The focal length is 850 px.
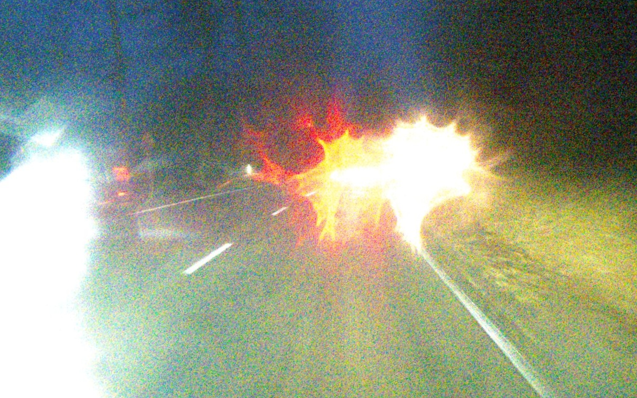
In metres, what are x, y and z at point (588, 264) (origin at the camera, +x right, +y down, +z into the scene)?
(3.33, 0.77, 10.40)

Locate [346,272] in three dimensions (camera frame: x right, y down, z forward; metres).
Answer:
(0.37, 0.92, 11.12)

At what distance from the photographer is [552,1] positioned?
26.1 m

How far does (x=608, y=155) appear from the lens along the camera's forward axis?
61.0 feet

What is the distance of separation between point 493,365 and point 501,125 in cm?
3437

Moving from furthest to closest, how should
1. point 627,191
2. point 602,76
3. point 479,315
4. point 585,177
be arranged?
point 602,76, point 585,177, point 627,191, point 479,315

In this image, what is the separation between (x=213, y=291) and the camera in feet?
31.9

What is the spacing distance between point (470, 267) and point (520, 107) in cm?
2347

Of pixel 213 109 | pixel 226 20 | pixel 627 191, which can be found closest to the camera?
pixel 627 191

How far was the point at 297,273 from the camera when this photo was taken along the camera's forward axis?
11236mm

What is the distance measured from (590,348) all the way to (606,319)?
1.31 meters

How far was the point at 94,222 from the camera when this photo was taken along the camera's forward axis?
10.6m

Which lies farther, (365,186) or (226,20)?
(226,20)

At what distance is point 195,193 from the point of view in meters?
32.5

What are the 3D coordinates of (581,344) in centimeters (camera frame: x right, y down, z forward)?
(200, 105, 644)

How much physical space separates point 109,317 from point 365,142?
67.4 feet

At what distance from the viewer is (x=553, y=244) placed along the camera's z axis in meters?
12.4

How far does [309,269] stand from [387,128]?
16.9 metres

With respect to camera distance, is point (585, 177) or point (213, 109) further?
point (213, 109)

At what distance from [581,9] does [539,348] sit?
21107 mm

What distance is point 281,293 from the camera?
9510 millimetres

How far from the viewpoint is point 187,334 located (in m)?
7.32
